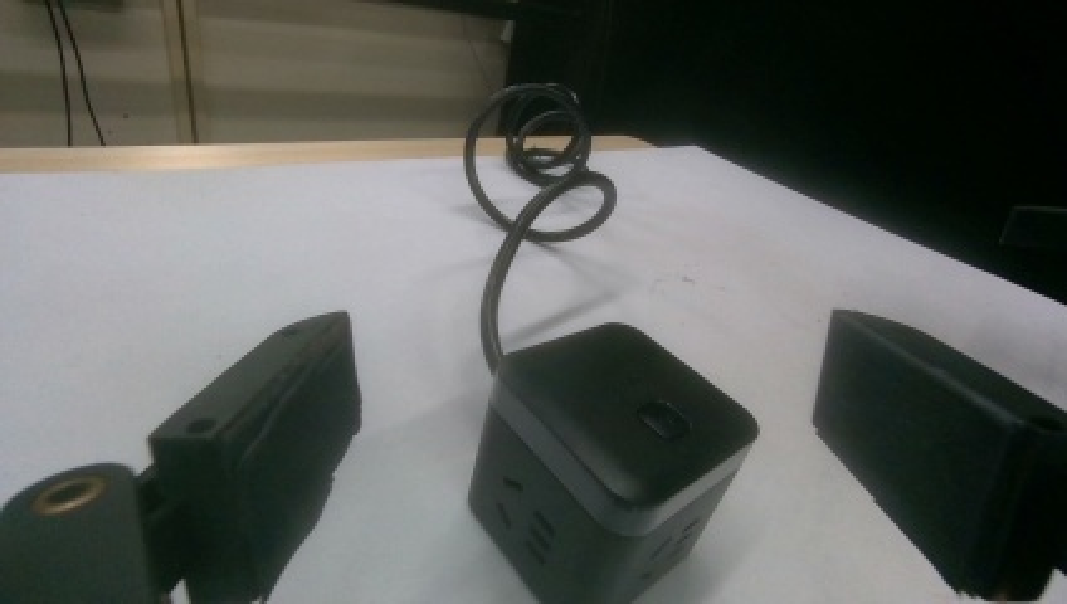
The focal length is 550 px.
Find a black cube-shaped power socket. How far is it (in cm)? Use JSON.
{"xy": [617, 439], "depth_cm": 13.5}
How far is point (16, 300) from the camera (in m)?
0.213
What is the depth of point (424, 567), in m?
0.159
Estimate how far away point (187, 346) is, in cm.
21.3
